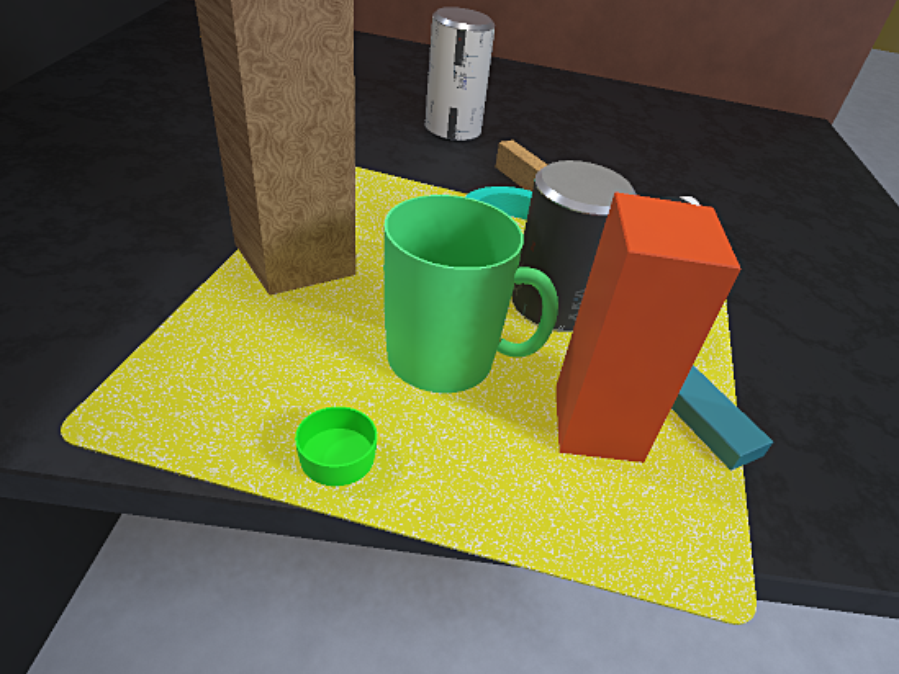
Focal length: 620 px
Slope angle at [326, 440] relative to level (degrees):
1
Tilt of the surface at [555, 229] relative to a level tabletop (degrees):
90
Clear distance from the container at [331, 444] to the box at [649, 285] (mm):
115
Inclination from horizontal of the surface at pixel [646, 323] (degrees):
90
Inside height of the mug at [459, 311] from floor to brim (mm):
101
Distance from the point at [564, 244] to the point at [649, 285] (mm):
138
